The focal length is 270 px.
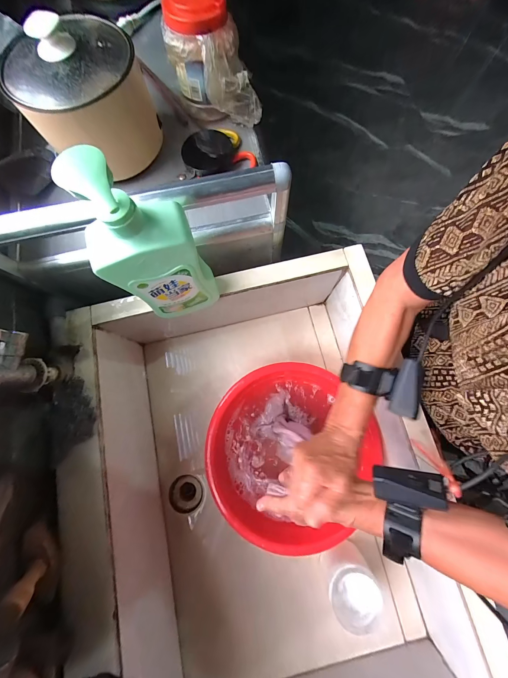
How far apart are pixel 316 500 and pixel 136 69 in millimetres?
619

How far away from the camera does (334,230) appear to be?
146.1 centimetres

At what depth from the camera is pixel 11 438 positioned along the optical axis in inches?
15.85

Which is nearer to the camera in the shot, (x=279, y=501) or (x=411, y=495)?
(x=411, y=495)

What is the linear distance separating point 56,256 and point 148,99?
28.2 centimetres

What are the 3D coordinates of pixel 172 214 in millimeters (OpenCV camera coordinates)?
(-82, -131, 270)

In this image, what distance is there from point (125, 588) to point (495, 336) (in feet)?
2.040

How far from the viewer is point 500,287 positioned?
224mm

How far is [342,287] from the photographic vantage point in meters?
0.526

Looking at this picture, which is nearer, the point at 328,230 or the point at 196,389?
the point at 196,389

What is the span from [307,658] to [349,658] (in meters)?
0.073

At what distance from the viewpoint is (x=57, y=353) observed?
0.440 m

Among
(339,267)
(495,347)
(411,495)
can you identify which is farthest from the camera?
(339,267)

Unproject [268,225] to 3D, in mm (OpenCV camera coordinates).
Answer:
(26, -187, 417)

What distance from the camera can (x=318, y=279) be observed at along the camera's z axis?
0.495 m

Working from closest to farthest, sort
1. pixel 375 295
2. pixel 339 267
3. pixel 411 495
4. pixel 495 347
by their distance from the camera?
1. pixel 495 347
2. pixel 411 495
3. pixel 375 295
4. pixel 339 267

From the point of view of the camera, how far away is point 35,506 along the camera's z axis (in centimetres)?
40.1

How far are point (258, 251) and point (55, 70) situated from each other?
35.2 cm

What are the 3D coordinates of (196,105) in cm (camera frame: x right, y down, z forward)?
(-9.8, -41.1, 43.8)

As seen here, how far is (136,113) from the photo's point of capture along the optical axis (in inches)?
15.35

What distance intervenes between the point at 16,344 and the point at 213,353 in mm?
358

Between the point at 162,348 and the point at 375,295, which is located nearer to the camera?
the point at 375,295

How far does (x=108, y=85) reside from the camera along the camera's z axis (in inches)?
12.43
